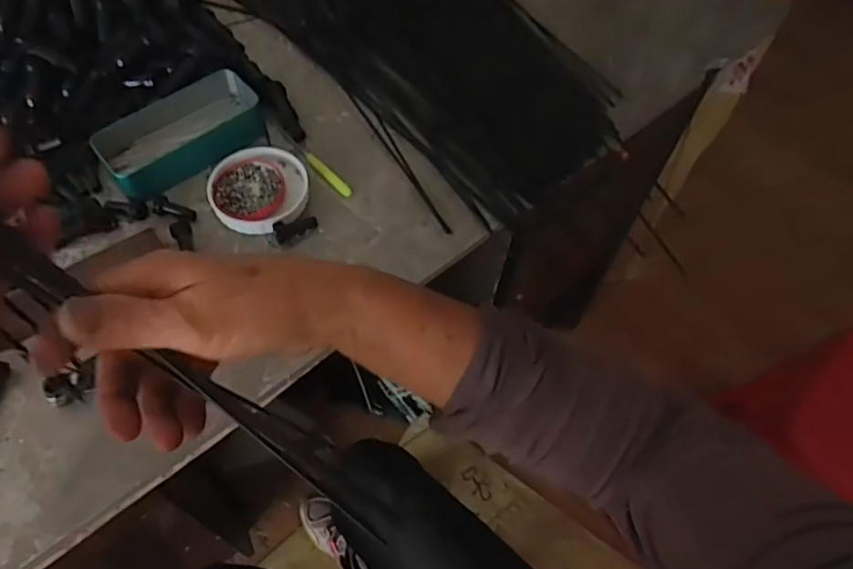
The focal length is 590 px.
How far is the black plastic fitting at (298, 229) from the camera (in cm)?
51.5
